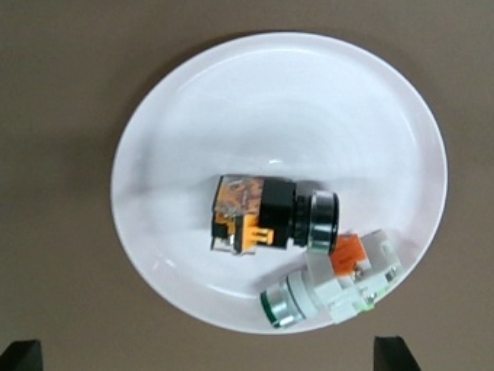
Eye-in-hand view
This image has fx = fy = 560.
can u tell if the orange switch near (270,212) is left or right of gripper right
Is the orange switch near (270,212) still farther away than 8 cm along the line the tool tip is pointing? yep
